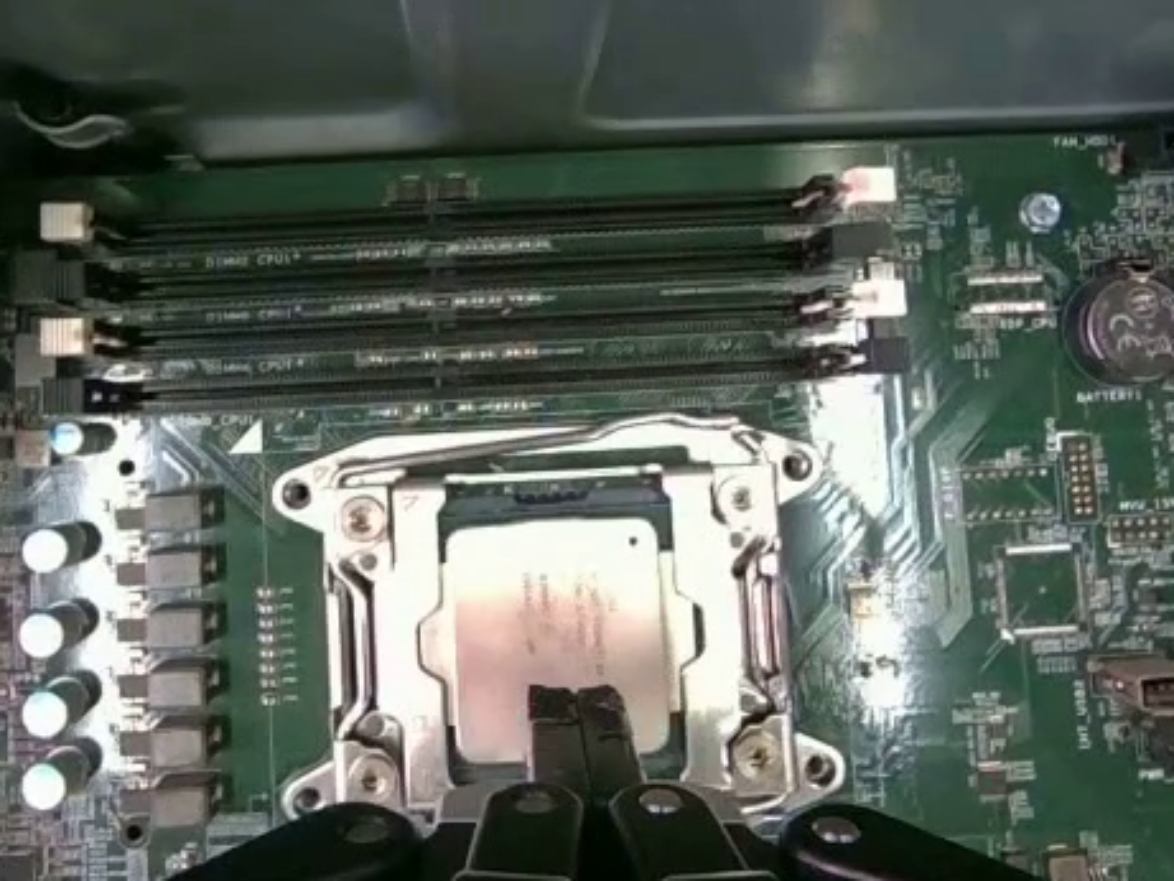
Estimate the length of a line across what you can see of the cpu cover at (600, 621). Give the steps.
Physical span ≈ 8.3 cm
Edges: (326, 630), (784, 615)
Span in the image = √((784 − 326)² + (630 − 615)²) = 458 px
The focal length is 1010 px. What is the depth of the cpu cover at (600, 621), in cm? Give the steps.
Distance = focal length × physical span ÷ span in the image = 1010 × 8.3 ÷ 458 = 18.3 cm
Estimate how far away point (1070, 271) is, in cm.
19.6
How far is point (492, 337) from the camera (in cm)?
19.0
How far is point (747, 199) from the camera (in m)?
0.192
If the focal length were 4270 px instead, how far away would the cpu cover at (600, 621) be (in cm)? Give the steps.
Distance = focal length × physical span ÷ span in the image = 4270 × 8.3 ÷ 458 = 77.4 cm
